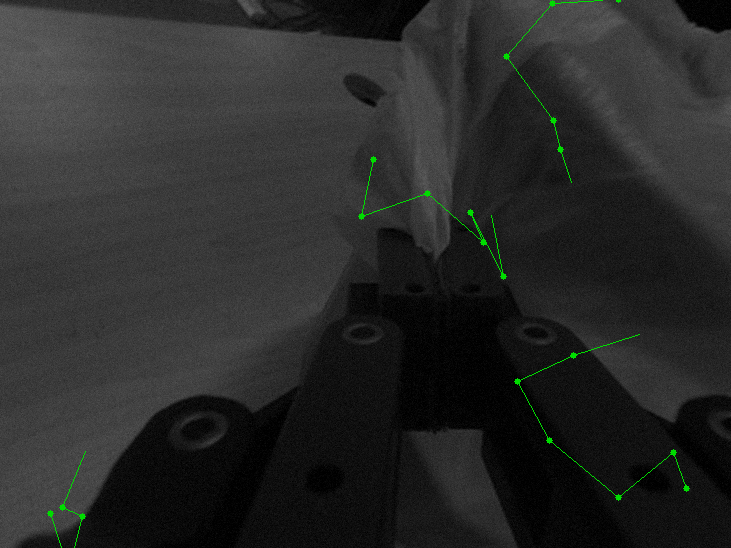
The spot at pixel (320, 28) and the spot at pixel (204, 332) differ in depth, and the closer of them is the spot at pixel (204, 332).
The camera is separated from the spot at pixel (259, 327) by 265 mm.
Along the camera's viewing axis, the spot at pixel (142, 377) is 224 mm out.
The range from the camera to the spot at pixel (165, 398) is 223 mm.
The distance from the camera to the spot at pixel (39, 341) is 215 mm.
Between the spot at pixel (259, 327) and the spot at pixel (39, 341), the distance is 95 mm.
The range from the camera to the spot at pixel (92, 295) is 236 mm.
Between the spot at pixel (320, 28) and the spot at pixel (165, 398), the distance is 1854 mm.
